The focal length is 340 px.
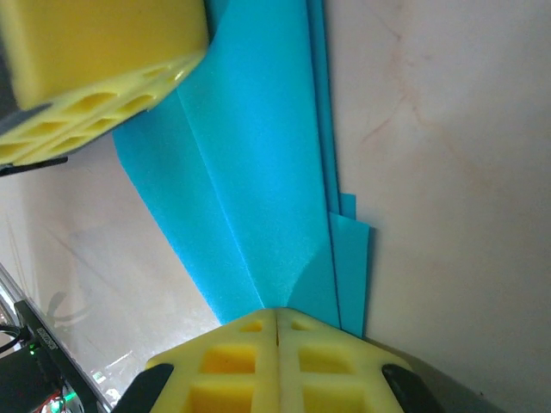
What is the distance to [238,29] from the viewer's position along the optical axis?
0.07 meters

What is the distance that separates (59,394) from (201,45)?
1.304ft

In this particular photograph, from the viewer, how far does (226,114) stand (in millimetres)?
80

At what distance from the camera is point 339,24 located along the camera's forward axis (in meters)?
0.06

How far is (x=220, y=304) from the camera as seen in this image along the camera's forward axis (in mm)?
111

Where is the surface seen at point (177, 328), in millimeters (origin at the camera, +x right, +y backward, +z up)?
(-40, -141, -51)

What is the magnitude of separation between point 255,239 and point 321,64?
1.78 inches

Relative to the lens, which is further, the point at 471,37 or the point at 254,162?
the point at 254,162

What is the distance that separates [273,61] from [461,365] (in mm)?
69

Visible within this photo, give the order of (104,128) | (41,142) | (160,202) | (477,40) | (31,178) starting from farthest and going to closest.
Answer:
(31,178) > (160,202) > (104,128) > (41,142) > (477,40)

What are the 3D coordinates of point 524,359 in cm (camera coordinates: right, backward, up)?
(4.2, -5.6, -2.6)

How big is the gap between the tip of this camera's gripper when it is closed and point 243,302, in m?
0.01

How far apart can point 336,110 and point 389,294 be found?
0.04m

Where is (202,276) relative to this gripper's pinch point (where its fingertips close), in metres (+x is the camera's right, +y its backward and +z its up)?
(-0.025, -0.020, 0.010)

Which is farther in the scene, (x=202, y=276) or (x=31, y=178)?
(x=31, y=178)

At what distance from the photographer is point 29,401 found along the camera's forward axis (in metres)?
0.32

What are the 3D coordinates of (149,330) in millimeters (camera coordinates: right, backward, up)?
(-60, -163, -60)

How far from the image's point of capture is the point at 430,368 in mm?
68

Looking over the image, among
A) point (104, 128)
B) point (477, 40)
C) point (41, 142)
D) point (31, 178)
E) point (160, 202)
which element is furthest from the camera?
point (31, 178)

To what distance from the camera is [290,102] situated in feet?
0.22

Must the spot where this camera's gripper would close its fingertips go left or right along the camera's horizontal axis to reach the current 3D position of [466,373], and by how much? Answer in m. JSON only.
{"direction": "right", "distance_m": 0.035}

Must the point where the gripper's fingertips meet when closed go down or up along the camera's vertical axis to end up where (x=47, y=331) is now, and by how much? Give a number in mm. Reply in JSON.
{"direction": "down", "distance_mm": 99}

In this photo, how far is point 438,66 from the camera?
5.3cm

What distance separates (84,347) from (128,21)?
0.908 ft

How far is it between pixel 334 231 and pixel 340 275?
0.034 feet

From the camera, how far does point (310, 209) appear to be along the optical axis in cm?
7.3
